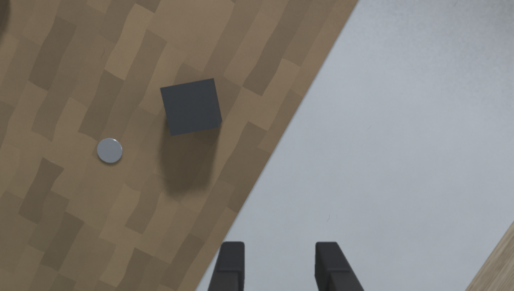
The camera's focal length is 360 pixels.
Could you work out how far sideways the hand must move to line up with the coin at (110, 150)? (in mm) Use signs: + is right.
-129
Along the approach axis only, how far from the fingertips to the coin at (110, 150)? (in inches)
5.0
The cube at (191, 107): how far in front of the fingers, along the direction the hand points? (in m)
0.096
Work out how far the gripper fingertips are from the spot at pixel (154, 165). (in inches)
6.4
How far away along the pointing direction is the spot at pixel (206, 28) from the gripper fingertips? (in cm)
12.9
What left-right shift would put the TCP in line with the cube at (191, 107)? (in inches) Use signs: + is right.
-2.2
